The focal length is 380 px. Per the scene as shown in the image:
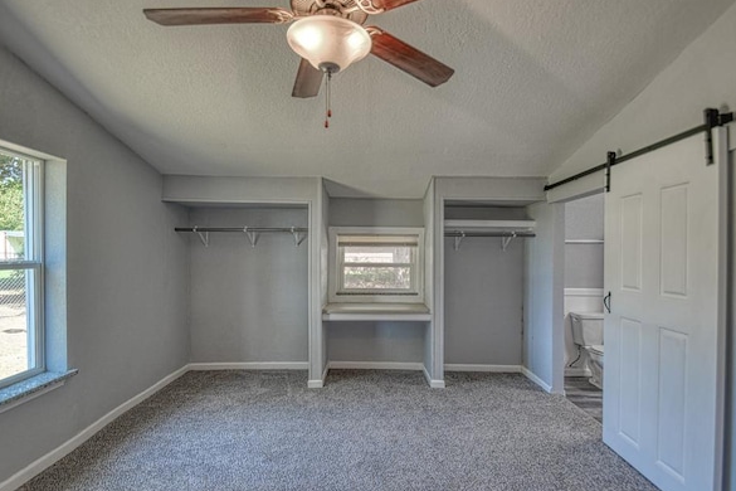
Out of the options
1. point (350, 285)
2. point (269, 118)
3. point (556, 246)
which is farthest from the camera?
point (350, 285)

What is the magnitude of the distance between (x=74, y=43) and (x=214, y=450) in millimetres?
2579

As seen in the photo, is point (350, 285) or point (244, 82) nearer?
point (244, 82)

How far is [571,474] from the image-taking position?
2.33 meters

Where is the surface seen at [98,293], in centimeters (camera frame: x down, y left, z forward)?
(36, 199, 286)

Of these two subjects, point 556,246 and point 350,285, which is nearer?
point 556,246

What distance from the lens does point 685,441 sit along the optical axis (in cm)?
199

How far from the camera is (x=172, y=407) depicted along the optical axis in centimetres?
330

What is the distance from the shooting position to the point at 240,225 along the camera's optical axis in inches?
171

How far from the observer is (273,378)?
4051 millimetres

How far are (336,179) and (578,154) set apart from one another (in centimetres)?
215

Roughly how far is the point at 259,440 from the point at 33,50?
108 inches

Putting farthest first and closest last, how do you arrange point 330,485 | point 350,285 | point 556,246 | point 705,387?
point 350,285, point 556,246, point 330,485, point 705,387

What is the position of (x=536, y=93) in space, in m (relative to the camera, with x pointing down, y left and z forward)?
(-0.98, -1.09, 2.45)

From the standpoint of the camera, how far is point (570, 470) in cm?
237

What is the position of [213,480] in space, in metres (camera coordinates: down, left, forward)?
(1.37, 0.90, 2.27)

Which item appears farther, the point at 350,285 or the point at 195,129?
the point at 350,285

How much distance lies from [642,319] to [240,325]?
3750mm

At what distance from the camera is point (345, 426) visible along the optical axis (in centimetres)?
296

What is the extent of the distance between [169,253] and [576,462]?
388cm

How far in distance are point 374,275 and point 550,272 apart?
6.11 ft

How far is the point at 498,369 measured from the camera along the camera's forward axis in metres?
4.32

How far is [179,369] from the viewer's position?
4.14m
